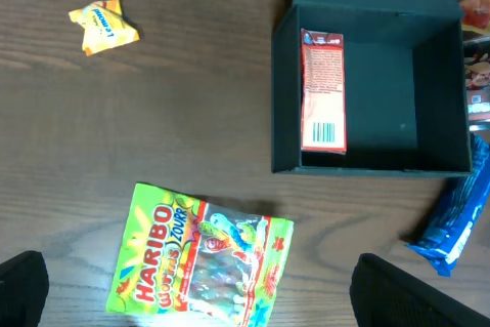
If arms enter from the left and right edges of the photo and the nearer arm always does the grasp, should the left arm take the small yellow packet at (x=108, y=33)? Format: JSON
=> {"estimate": "yes"}
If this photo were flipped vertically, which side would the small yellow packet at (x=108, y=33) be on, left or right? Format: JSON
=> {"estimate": "left"}
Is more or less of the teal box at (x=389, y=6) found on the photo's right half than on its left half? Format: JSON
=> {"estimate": "more"}
